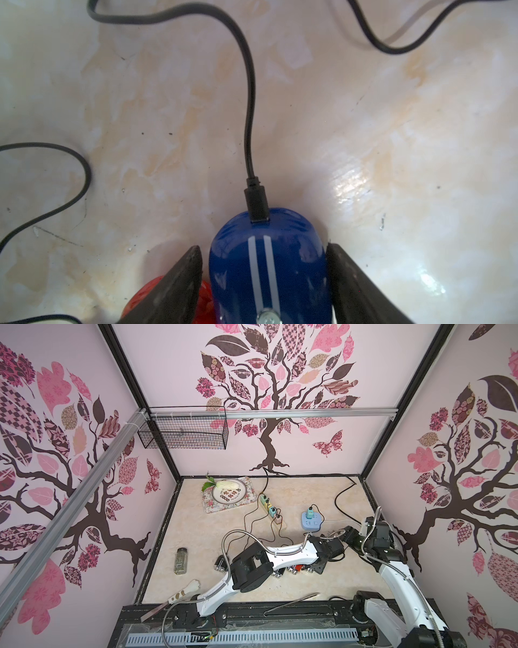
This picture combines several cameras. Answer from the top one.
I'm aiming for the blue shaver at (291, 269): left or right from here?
right
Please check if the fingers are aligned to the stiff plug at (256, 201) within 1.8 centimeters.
no
